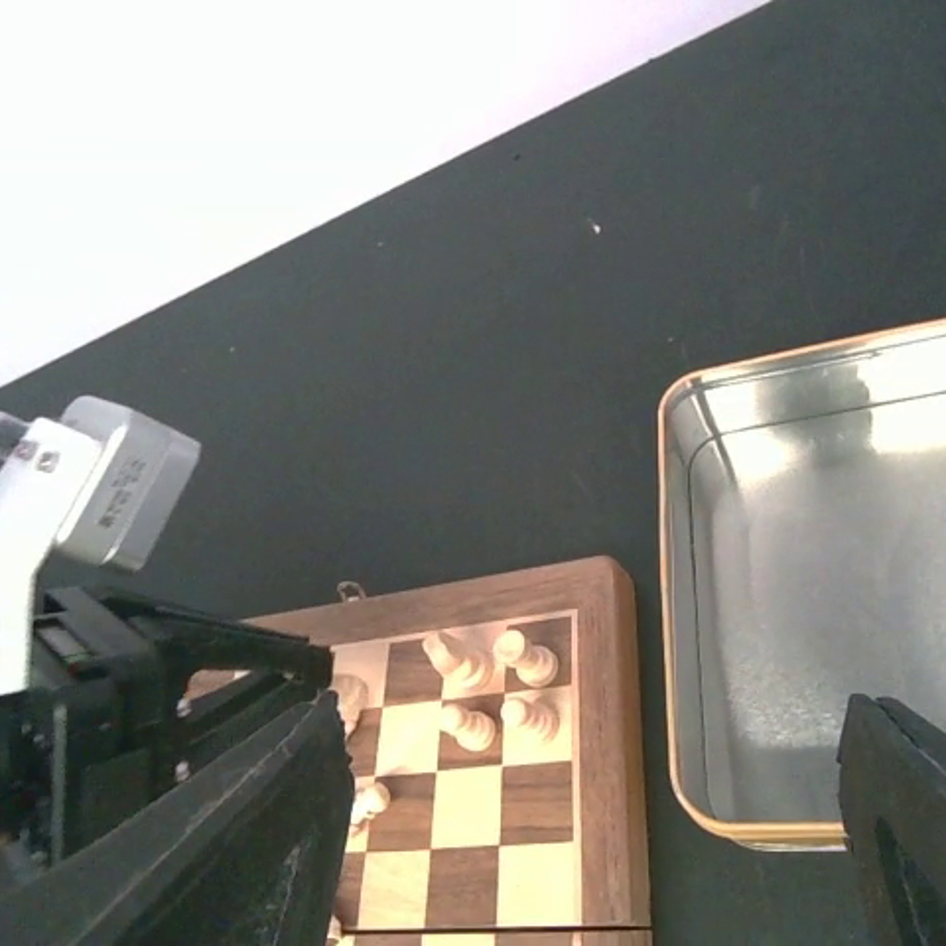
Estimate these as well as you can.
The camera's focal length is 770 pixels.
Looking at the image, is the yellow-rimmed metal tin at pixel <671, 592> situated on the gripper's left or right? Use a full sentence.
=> To reach the yellow-rimmed metal tin at pixel <671, 592>, the hand has to go right.
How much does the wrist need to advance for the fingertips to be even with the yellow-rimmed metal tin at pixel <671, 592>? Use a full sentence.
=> Ignoring sideways offset, the yellow-rimmed metal tin at pixel <671, 592> is ahead of the fingertips along the gripper's axis by 17.2 cm.
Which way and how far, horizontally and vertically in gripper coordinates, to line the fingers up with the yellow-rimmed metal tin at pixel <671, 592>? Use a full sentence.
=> The sideways and vertical offset from the gripper's axis to the yellow-rimmed metal tin at pixel <671, 592> is 3.2 cm right and 9.5 cm down.
